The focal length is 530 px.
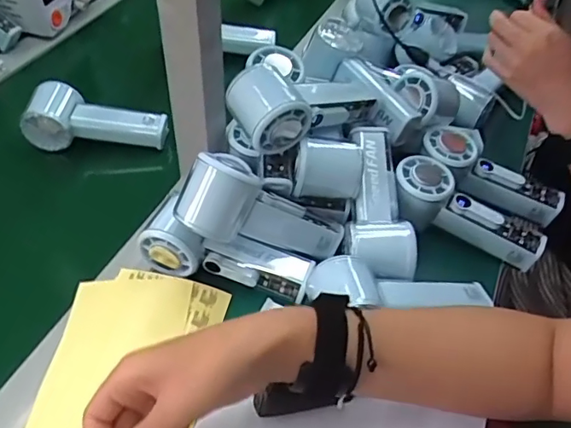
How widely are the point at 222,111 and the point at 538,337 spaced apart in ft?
1.091

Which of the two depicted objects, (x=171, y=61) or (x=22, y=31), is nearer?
(x=171, y=61)

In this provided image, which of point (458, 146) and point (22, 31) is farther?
point (22, 31)

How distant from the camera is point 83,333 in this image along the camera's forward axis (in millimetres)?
429

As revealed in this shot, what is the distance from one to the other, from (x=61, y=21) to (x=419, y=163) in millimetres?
529

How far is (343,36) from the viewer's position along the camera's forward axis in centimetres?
58.9

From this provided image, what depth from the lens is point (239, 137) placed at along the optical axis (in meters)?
0.526

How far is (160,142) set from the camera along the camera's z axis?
23.64 inches

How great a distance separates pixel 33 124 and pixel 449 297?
0.461m

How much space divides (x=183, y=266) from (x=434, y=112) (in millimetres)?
303

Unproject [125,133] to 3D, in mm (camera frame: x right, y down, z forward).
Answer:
(-178, -90, 592)

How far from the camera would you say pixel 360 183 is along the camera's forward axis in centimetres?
48.9

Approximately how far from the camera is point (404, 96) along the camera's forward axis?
0.558 metres

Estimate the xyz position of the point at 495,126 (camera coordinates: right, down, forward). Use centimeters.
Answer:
(25.9, -10.8, 65.7)

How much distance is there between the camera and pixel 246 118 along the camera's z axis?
45.8 centimetres

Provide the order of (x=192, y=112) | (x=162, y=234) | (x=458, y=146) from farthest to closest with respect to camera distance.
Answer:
(x=458, y=146), (x=192, y=112), (x=162, y=234)

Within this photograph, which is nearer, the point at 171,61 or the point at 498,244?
the point at 171,61

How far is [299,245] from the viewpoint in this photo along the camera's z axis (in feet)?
1.591

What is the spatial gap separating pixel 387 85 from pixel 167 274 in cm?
29.3

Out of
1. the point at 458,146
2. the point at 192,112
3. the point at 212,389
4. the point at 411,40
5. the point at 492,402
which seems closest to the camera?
the point at 212,389

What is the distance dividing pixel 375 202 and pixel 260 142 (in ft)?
0.422

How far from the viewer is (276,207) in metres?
0.462

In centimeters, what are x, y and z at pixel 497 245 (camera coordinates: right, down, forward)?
(20.5, 3.0, 51.7)
